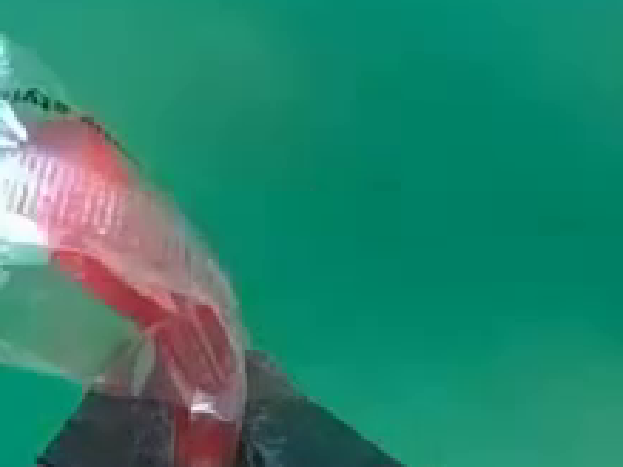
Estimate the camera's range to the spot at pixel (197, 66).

around 18.2 centimeters

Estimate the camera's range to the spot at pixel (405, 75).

around 17.6 centimeters

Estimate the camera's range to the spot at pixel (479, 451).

around 18.2 centimeters

